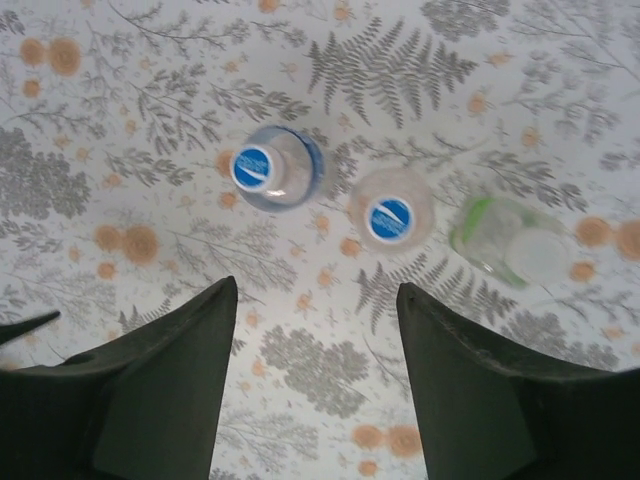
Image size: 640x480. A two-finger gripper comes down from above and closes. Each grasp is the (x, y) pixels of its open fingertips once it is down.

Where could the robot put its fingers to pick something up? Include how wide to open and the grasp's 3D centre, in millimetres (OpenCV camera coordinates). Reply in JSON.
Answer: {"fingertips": [[351, 217], [428, 217]], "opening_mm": 51, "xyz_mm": [45, -14, 264]}

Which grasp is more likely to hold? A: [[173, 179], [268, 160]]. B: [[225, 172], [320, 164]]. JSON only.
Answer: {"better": "B", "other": "finger_hits_object"}

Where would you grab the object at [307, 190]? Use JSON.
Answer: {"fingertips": [[243, 208], [304, 127]]}

